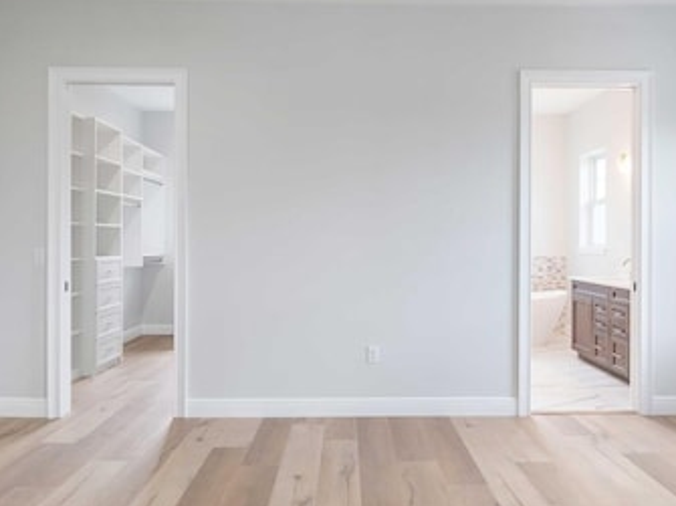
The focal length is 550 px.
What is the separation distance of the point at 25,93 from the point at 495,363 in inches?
144

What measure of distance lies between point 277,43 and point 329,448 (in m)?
2.62

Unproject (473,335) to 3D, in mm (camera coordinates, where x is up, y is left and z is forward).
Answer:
(-566, -932, 3738)

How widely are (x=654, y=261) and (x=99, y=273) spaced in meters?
4.64

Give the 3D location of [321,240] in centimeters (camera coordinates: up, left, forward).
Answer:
(8, 10, 374)

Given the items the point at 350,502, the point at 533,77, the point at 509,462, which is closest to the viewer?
the point at 350,502

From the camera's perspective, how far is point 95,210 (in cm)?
512

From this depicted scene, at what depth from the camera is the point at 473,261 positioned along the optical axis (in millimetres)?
3731

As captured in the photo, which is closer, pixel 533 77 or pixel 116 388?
pixel 533 77

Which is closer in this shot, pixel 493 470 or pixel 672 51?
pixel 493 470

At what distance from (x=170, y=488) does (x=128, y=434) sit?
3.00 ft

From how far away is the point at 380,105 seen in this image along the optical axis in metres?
3.73

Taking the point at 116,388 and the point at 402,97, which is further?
the point at 116,388

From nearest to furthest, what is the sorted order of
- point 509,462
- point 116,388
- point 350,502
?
point 350,502
point 509,462
point 116,388

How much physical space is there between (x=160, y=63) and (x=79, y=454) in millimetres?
2481

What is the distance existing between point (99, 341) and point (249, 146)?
8.52 feet

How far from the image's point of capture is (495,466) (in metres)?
2.86

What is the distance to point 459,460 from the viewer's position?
295 cm

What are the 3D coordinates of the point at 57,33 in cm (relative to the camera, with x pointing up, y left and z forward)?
(147, 187, 372)

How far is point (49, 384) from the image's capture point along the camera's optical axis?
373 centimetres

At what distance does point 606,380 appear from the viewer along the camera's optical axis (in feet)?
15.4

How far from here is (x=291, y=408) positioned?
12.2 feet

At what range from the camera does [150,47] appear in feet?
12.2
